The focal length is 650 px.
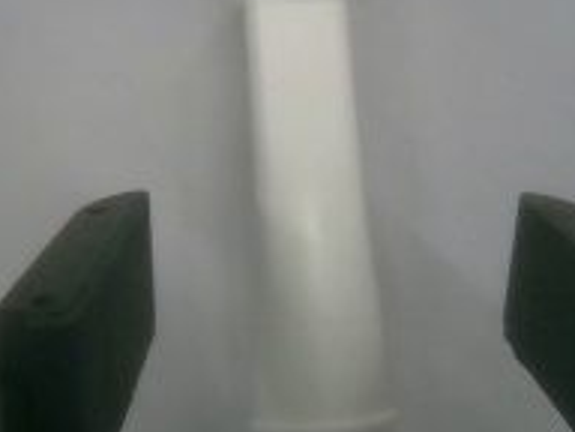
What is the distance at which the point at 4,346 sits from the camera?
64 mm

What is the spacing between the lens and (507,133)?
0.139 meters

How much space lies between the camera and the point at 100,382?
71 mm

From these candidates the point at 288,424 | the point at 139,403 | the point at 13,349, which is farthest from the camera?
the point at 139,403

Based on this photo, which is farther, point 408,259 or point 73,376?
point 408,259

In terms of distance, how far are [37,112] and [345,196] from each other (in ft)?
0.231

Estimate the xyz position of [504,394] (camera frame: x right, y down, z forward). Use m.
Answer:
(0.044, 0.036, 0.134)

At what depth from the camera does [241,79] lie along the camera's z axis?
0.456 ft

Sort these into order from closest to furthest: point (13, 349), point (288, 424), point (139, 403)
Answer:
point (13, 349) → point (288, 424) → point (139, 403)

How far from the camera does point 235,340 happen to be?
13.4 centimetres

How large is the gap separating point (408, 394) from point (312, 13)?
77mm

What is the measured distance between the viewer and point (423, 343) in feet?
0.441

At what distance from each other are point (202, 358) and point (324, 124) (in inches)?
2.13

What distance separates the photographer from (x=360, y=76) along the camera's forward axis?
0.139m

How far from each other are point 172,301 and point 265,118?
0.143 feet

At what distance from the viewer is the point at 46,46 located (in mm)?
139

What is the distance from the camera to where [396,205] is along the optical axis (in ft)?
0.449

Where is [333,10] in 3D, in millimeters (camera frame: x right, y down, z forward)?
(8, -38, 119)

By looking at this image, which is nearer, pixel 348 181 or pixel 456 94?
pixel 348 181

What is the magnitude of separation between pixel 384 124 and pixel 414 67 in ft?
0.047

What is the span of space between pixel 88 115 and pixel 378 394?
8.2 cm

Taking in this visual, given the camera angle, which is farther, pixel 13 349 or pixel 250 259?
pixel 250 259

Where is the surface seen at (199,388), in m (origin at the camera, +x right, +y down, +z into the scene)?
(-0.018, 0.035, 0.133)
